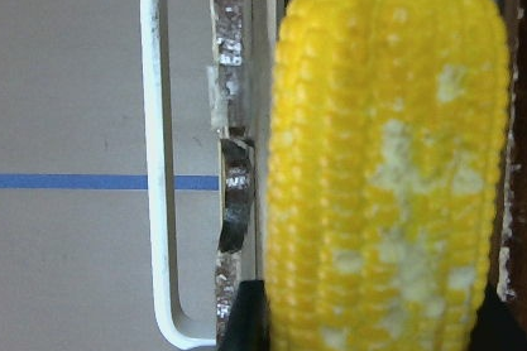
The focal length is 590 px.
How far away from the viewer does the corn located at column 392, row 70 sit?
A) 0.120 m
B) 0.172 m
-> A
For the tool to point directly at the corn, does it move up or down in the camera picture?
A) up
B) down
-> A
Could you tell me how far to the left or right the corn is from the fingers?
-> 0.004 m to the right
